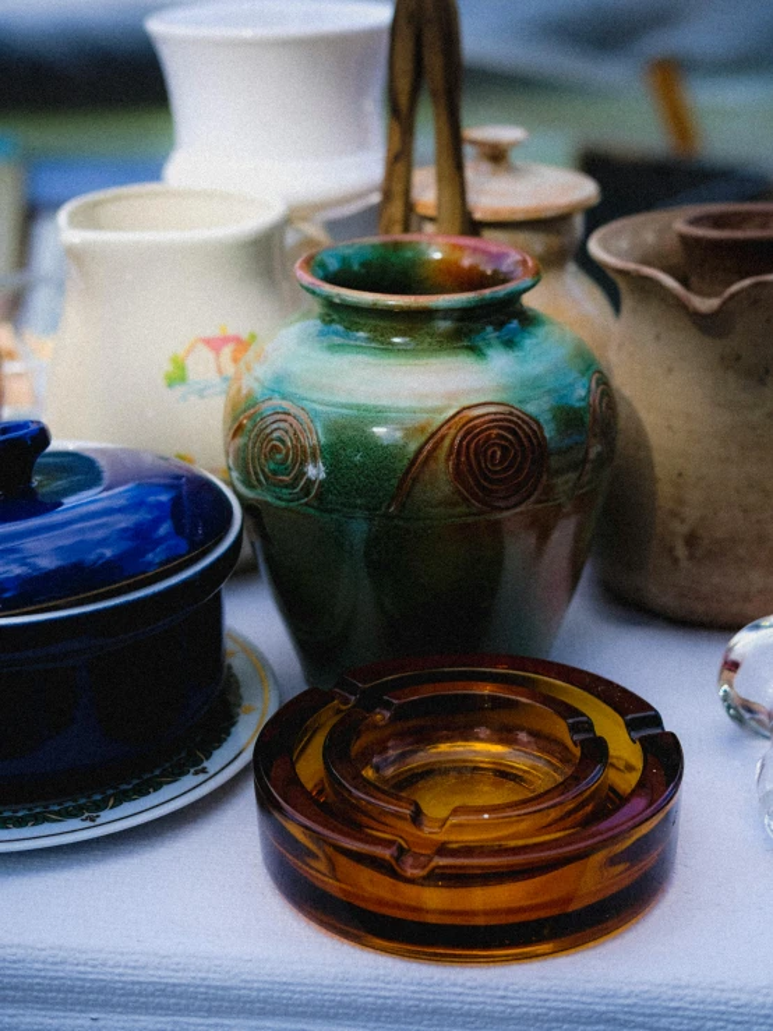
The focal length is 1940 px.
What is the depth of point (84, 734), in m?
0.726
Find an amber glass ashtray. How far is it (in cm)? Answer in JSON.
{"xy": [468, 807], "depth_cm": 68.4}
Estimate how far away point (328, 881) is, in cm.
68.1
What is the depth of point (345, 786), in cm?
69.4
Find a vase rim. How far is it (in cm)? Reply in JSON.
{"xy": [436, 247], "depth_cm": 82.3}
